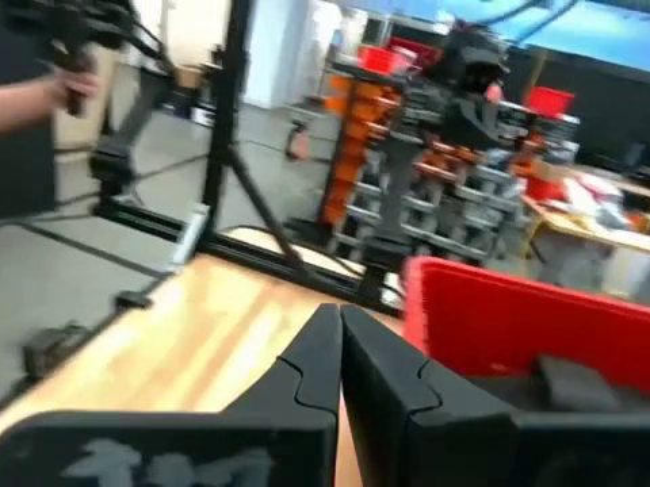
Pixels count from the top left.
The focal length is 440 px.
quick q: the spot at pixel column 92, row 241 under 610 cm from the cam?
Yes
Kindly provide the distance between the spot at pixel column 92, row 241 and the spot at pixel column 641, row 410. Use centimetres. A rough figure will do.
261 cm
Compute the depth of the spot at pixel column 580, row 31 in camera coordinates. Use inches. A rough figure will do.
158 in
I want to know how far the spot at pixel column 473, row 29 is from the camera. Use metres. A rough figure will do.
0.61 m
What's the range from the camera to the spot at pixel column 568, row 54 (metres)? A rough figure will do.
4.15 m
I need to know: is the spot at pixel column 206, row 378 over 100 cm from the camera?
No
